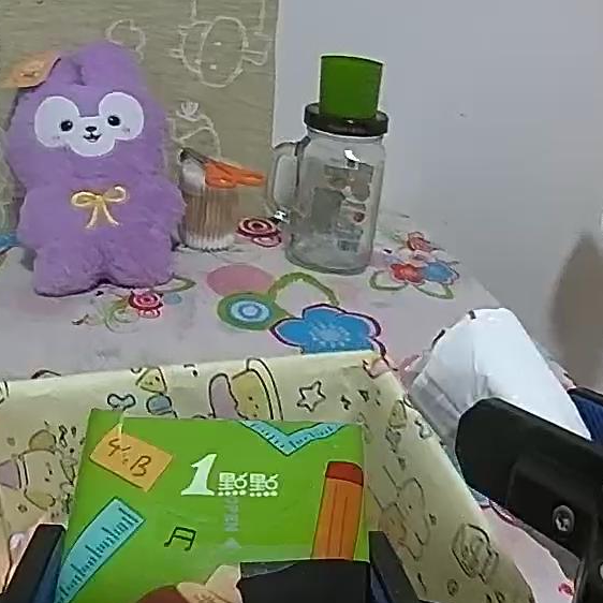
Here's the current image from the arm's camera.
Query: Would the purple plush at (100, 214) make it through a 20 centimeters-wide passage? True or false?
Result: true
